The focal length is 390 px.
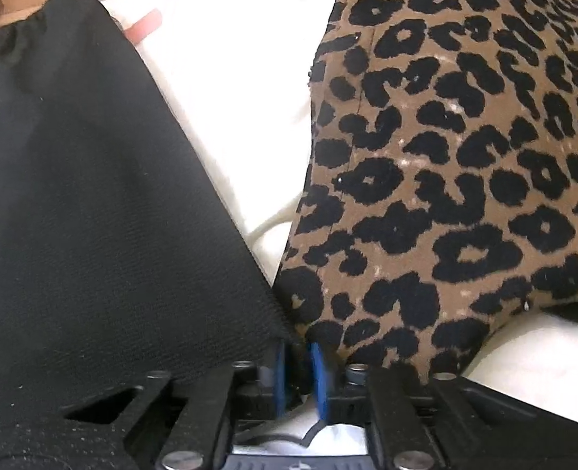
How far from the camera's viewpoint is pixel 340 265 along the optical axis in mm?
179

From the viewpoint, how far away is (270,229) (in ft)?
0.709

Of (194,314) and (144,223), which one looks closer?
(194,314)

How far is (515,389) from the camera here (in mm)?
154

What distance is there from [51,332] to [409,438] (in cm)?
19.7

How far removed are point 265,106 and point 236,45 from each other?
0.279 ft

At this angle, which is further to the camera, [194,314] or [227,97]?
[227,97]

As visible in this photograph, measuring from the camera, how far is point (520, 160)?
0.491 ft

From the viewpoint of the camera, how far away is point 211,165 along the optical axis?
0.249m

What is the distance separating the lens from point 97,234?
22.3 cm

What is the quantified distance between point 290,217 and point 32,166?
22.3 cm

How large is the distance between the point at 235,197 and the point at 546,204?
169mm

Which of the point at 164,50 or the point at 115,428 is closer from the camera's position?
the point at 115,428

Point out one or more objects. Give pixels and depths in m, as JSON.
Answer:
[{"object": "folded leopard-print garment", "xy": [480, 148], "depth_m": 0.155}]

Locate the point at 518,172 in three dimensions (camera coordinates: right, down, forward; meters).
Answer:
(0.100, -0.028, 0.149)

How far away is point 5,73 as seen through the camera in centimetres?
34.1

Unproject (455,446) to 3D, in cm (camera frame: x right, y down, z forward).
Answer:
(3.2, 4.0, 6.3)

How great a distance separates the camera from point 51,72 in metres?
0.328
